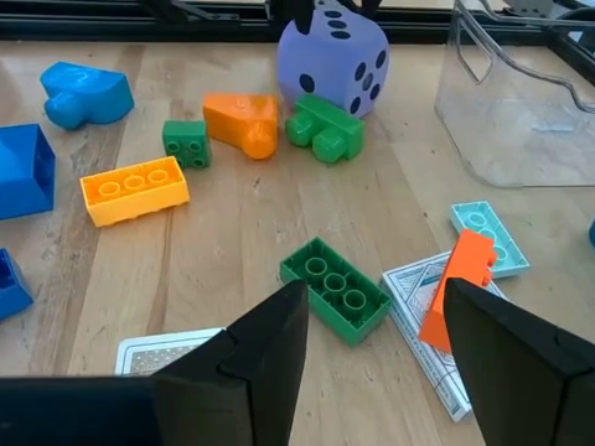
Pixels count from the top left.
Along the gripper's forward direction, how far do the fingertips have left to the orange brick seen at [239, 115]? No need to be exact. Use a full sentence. For the fingertips to be even with the orange brick seen at [239, 115], the arm must advance 241 millimeters.
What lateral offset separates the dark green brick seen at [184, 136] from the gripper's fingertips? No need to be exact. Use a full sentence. The side-to-side move that centers the gripper on the dark green brick seen at [184, 136] is 126 millimeters to the left.
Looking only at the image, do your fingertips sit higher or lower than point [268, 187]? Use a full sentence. In the image, the fingertips appear lower than point [268, 187].
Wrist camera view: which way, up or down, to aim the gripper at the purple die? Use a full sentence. To line up on the purple die, the camera view shows the gripper should go up.
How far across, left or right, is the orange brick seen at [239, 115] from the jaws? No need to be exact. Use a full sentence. The arm's lateral step to align the jaws with the orange brick seen at [239, 115] is 91 millimeters to the left.
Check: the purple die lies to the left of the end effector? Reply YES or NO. YES.
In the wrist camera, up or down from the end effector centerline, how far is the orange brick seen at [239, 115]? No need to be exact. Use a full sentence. Measured in the wrist cam image, the orange brick seen at [239, 115]'s vertical distance from the end effector's aim line is 25 millimeters up.
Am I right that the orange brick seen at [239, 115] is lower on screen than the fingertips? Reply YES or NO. NO.
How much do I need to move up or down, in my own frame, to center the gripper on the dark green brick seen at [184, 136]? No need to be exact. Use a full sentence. According to the wrist camera, the dark green brick seen at [184, 136] sits relative to the claw's center line at 12 millimeters up.
